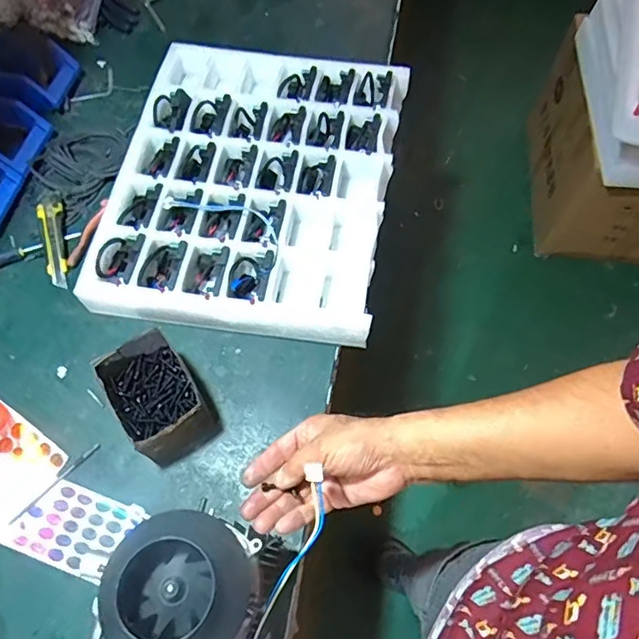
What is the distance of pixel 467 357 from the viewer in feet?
5.19

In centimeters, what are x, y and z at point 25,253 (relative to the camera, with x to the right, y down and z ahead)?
(-47.6, -10.7, 85.2)

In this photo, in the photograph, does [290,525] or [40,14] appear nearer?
[290,525]

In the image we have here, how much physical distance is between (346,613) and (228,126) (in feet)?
3.69

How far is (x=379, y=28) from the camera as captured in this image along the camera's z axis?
107.0 cm

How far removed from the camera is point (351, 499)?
0.49 metres

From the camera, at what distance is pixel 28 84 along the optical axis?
91.6cm

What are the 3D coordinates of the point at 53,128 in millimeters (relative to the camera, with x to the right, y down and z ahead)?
(-469, -337, 929)

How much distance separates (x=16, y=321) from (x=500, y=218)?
1.48m

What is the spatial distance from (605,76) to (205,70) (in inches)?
35.69

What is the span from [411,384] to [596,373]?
1.07 meters

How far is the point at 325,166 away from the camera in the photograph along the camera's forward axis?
0.88 meters

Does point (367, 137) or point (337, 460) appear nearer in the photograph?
point (337, 460)

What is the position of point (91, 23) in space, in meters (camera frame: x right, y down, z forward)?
(-0.448, -0.582, 1.033)

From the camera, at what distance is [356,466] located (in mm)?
458

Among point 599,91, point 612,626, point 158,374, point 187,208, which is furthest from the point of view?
point 599,91

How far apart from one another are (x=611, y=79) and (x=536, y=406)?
1.09 meters

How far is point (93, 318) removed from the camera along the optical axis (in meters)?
0.81

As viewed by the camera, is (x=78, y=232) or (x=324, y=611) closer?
(x=78, y=232)

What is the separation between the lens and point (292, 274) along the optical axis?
82.7 cm

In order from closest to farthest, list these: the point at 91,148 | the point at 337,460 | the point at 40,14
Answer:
the point at 337,460 < the point at 91,148 < the point at 40,14

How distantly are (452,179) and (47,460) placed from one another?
1552 millimetres

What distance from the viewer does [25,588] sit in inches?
25.97
